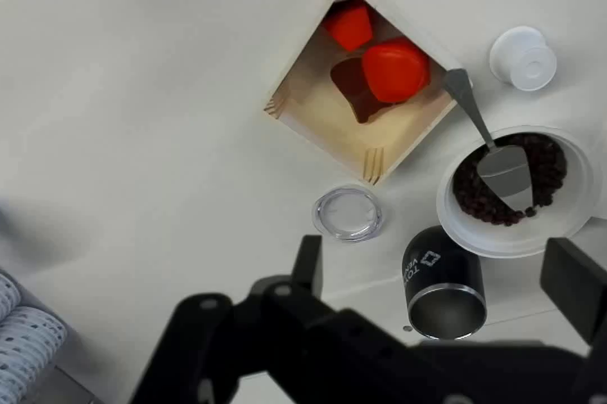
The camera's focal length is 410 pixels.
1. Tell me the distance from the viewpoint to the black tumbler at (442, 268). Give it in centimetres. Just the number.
42.2
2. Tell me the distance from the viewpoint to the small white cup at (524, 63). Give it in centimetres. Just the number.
34.0
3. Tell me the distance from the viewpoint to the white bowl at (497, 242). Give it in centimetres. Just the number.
45.6
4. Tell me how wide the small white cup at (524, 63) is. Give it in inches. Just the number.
2.0
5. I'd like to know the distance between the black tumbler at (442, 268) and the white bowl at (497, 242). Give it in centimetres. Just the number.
8.0
